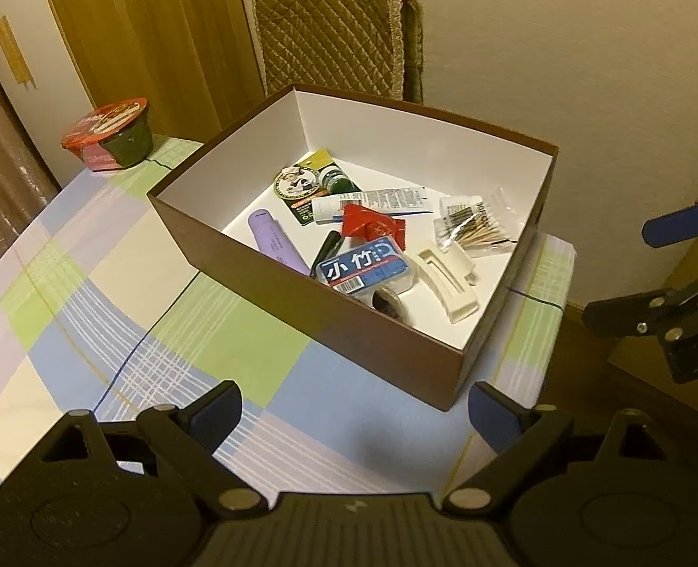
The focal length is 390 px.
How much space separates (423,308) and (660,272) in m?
0.912

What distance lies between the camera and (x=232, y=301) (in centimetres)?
41.5

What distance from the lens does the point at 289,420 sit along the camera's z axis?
33.1 centimetres

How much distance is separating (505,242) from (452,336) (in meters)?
0.119

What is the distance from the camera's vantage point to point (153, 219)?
0.518m

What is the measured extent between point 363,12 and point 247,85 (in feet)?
1.517

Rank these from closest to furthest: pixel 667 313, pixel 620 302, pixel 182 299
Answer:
pixel 667 313
pixel 620 302
pixel 182 299

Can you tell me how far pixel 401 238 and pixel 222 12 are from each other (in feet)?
2.832

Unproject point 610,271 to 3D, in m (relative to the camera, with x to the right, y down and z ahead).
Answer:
(0.746, -0.037, 0.949)

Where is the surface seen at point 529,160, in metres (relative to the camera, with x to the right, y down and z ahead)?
(0.181, -0.125, 0.352)

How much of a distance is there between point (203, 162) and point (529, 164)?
0.350m

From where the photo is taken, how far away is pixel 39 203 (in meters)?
1.213

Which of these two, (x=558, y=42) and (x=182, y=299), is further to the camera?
(x=558, y=42)

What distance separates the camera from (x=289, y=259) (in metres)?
0.419

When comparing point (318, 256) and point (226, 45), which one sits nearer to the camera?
point (318, 256)

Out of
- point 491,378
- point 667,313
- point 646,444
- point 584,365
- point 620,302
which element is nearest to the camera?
point 646,444

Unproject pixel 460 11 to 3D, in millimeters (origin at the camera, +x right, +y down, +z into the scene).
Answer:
(226, -564, 649)

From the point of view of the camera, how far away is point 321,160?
526mm

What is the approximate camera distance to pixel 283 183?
20.23 inches

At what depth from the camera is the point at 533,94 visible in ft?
2.351

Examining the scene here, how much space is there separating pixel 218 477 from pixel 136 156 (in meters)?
0.693

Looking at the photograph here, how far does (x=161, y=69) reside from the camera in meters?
0.746
